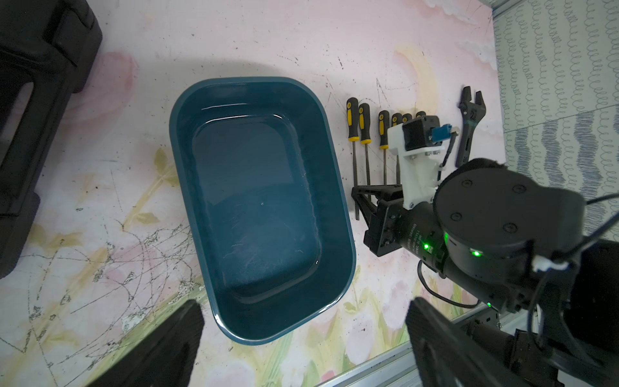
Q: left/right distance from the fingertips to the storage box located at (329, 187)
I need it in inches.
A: 1.3 in right, more or less.
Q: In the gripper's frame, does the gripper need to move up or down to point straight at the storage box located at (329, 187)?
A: Move the gripper down.
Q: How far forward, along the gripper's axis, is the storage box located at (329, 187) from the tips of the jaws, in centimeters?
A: That'd be 19.4 cm.
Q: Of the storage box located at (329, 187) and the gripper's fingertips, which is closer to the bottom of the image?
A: The gripper's fingertips are nearer the bottom of the image than the storage box located at (329, 187).
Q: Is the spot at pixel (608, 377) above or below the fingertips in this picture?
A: The spot at pixel (608, 377) appears below the fingertips in the picture.
